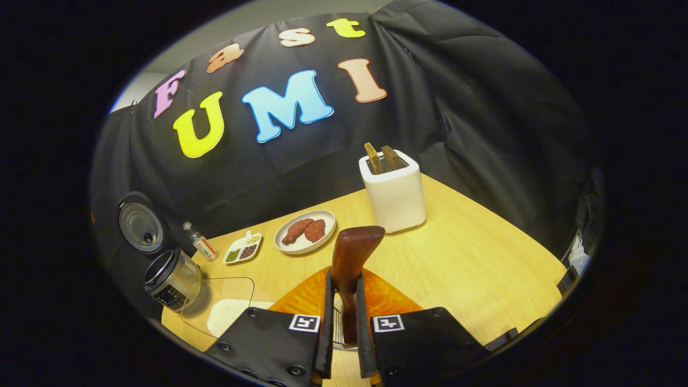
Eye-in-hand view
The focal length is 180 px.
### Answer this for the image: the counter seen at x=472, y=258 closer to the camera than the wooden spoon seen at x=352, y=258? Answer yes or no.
No.

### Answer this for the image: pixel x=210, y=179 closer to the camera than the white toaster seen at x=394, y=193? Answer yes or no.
No.

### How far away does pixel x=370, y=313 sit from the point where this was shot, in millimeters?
76 mm.

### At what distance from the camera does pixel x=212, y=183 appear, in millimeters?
646 mm.

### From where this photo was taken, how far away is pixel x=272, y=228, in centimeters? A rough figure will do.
61 cm.

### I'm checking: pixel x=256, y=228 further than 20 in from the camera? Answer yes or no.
Yes.

